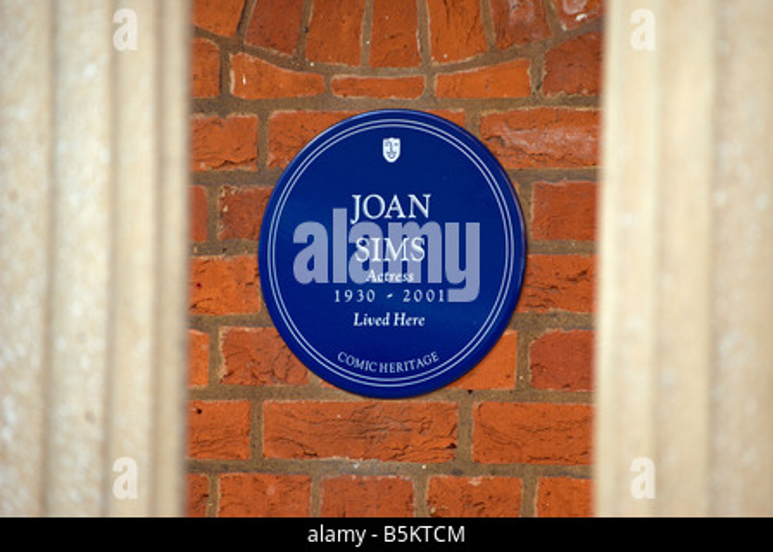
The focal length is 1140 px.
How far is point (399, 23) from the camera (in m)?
1.274
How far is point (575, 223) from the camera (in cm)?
124.9
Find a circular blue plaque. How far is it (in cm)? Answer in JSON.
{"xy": [390, 252], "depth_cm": 125.9}
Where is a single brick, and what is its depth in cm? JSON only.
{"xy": [361, 430], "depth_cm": 127.0}
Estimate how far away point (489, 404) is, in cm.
125.9
